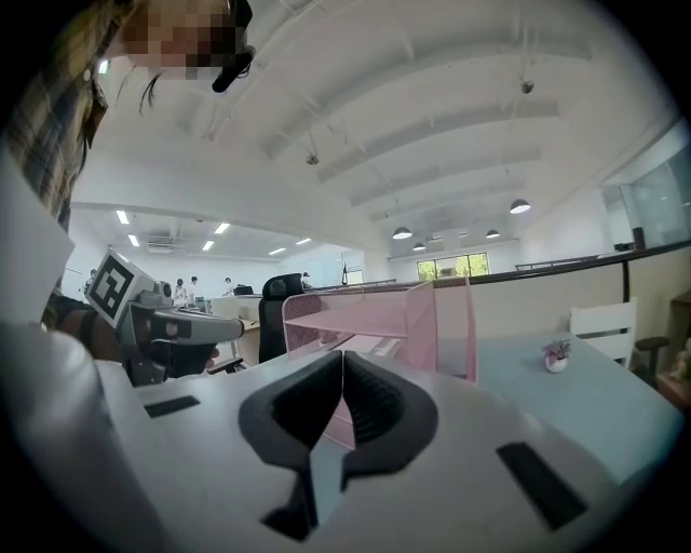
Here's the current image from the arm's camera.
Depth estimate for the spot at column 268, row 386, please. -> Roughly 0.06 metres from the viewpoint.
Is it the spot at column 364, row 207 or the spot at column 465, row 170 that's closer to the camera? -> Pretty sure it's the spot at column 465, row 170.
Give me the depth of the spot at column 395, row 174. -> About 3.50 metres.
Out of the spot at column 447, row 179 and the spot at column 419, row 382, which one is the farther away? -> It would be the spot at column 447, row 179.
Give the depth of the spot at column 259, row 152 relative to the camera. -> 2.42 metres, roughly.
What's the spatial distance between the spot at column 395, row 174 and the spot at column 259, row 152? -> About 3.01 metres.
